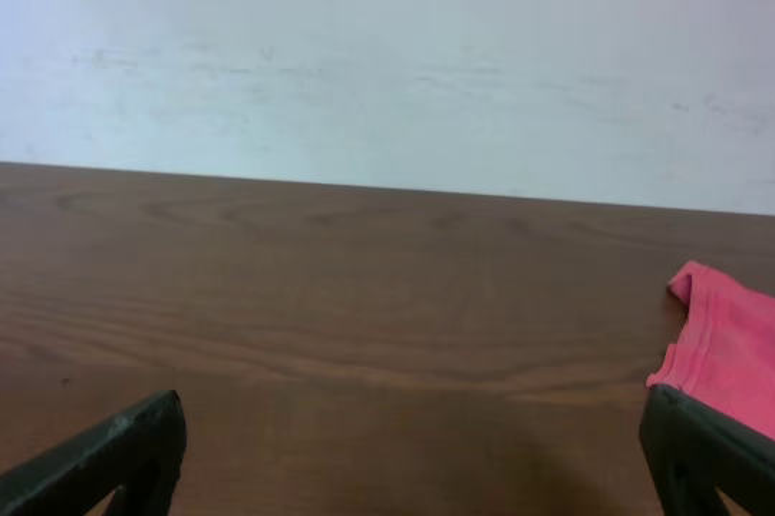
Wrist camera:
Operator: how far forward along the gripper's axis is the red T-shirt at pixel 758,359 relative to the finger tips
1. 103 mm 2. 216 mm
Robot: 2
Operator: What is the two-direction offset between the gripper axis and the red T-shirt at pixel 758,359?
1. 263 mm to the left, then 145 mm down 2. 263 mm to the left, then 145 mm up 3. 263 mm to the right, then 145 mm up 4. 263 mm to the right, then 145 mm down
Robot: 4
